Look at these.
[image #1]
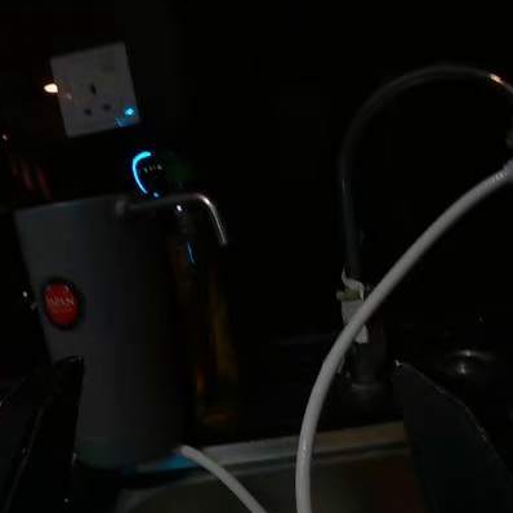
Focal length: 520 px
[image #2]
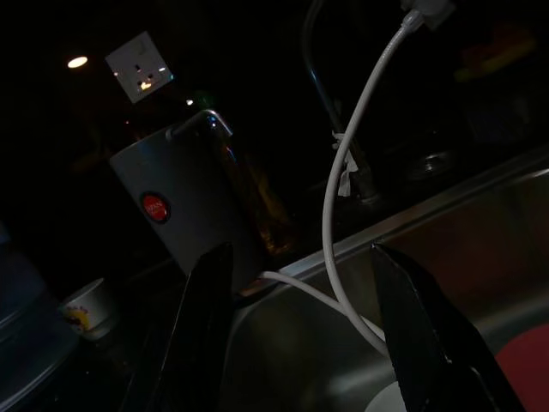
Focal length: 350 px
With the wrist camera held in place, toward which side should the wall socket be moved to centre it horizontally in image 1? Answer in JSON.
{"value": "right"}
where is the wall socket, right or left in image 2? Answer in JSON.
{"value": "left"}
